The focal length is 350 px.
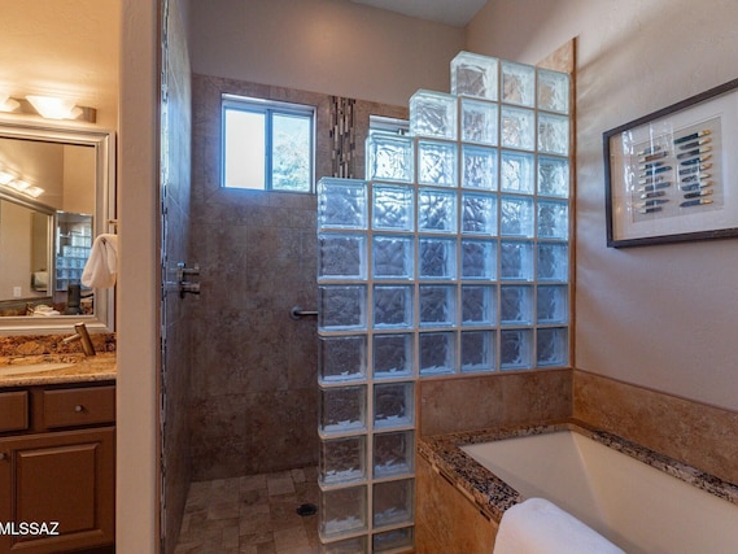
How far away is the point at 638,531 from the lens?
1.36m

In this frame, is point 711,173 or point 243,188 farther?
point 243,188

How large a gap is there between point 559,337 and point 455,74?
1.38 metres

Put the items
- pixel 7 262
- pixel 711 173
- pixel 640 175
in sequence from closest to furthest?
pixel 711 173 → pixel 640 175 → pixel 7 262

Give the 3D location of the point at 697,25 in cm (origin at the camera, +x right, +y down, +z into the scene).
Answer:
(118, -91, 131)

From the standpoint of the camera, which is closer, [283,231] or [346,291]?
[346,291]

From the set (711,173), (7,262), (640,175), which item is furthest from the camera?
(7,262)

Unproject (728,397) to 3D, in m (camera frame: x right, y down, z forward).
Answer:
(1.22, 0.41, 1.24)

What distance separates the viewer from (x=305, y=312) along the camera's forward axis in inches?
89.9

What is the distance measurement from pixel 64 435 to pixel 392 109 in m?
2.54

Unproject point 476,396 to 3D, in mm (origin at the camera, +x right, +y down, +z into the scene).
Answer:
(486, 542, 1621)

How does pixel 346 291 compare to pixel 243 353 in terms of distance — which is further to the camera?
pixel 243 353

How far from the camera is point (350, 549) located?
1491 mm

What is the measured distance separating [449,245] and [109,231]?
6.03ft

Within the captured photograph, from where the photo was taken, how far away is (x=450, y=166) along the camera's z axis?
163cm

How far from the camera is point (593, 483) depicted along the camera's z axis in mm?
1562

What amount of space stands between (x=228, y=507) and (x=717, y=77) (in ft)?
9.30

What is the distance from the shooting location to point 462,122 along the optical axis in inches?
63.5

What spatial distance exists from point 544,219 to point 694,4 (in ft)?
2.96

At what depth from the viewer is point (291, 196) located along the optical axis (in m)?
2.27

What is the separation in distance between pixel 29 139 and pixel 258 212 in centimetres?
122

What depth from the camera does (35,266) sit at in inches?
73.4

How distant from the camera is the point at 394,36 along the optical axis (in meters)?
2.49
